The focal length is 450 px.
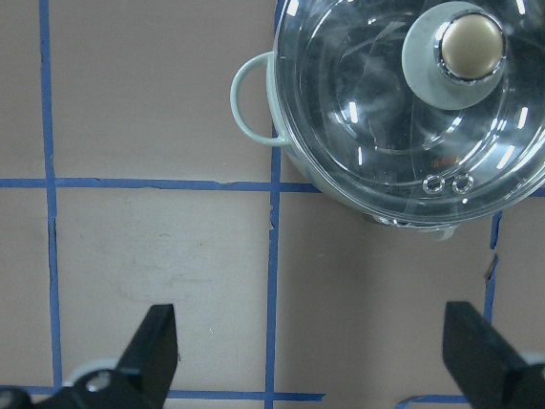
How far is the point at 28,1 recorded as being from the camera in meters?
0.46

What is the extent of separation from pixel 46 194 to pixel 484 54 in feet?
1.41

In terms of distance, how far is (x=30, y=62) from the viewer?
46.1 centimetres

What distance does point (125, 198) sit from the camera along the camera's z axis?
477 millimetres

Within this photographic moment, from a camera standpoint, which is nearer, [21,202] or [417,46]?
[417,46]

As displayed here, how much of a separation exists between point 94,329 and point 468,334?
45.8 centimetres

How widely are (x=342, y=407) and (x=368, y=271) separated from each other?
15.9cm

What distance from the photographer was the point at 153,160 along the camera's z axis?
1.549ft

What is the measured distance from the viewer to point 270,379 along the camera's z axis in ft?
1.64

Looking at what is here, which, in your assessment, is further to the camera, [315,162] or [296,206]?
[296,206]

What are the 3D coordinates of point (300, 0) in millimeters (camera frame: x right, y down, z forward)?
(20, -150, 329)

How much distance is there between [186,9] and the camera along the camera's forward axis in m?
0.46

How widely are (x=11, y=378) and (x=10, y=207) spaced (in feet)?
0.64

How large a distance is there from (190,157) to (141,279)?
0.14 m

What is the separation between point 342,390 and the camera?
0.50 m

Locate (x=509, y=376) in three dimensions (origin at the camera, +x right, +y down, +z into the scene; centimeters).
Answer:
(5.7, 4.1, 10.6)

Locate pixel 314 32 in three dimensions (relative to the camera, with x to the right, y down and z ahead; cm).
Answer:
(3.3, -13.4, 34.8)

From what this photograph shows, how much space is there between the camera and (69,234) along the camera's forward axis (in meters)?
0.48

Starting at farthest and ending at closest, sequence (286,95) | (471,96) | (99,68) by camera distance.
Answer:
1. (99,68)
2. (286,95)
3. (471,96)

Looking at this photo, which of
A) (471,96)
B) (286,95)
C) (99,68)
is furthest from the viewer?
(99,68)

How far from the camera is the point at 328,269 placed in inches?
19.07

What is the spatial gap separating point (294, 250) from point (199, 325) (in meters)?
0.13

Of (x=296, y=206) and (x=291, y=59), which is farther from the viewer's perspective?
(x=296, y=206)
